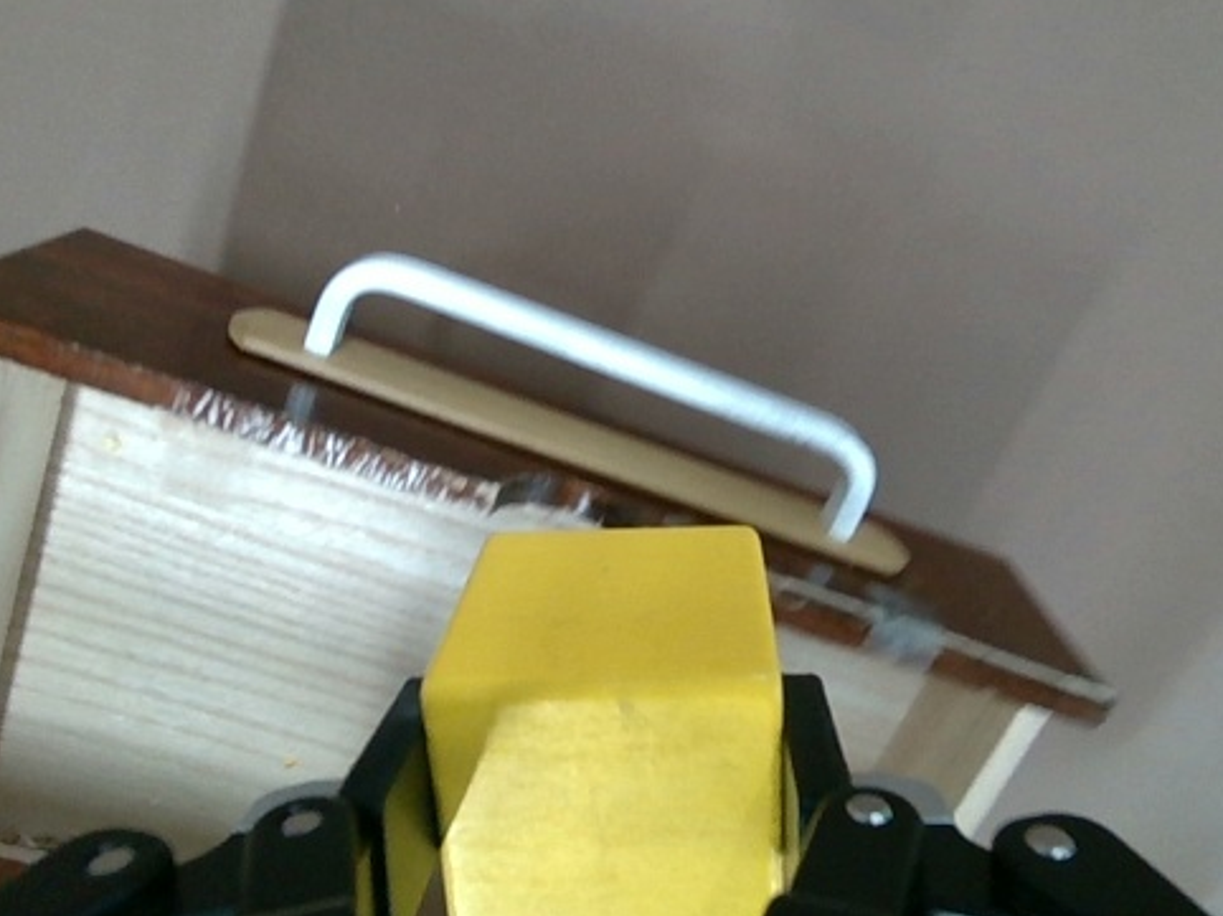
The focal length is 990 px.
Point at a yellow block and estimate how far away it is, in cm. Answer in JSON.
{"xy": [605, 678], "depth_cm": 13.3}
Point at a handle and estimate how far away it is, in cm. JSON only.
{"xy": [419, 282], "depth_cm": 26.2}
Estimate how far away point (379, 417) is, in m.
0.252
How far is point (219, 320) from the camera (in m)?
0.267
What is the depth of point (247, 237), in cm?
40.1
